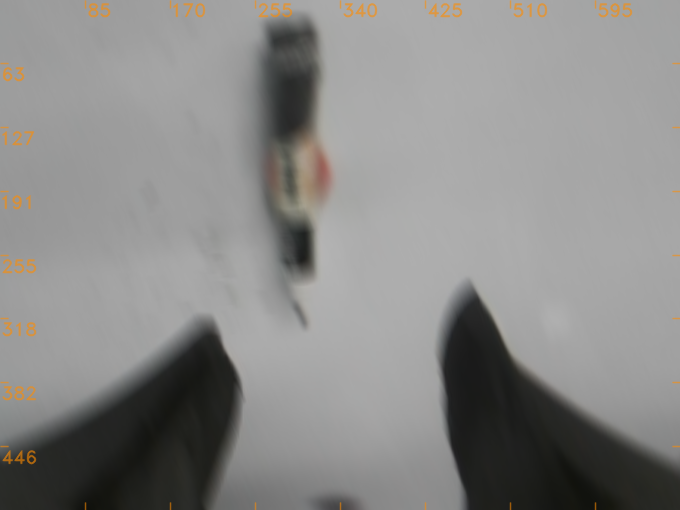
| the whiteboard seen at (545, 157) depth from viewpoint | 10.8 inches |
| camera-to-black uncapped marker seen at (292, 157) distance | 9.4 inches |
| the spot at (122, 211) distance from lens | 10.7 inches |
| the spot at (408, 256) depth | 11.6 inches |
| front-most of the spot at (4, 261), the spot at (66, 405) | the spot at (4, 261) |
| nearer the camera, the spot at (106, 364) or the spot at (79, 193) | the spot at (79, 193) |
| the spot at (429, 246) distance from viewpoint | 11.6 inches |
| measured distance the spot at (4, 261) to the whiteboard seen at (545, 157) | 10.6 inches |
